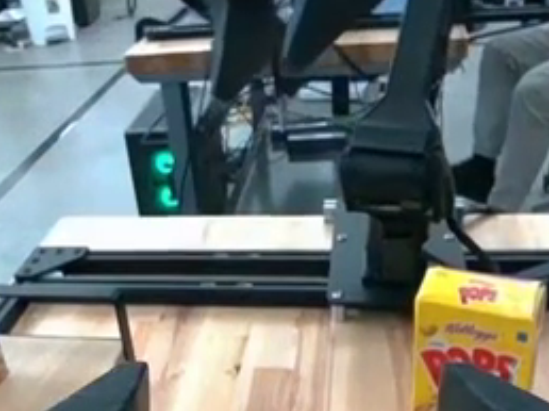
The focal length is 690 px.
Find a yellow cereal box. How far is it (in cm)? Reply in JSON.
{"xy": [479, 311], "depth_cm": 42.2}
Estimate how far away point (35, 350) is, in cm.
38.3
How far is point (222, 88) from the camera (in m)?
0.359
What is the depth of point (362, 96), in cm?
302.4
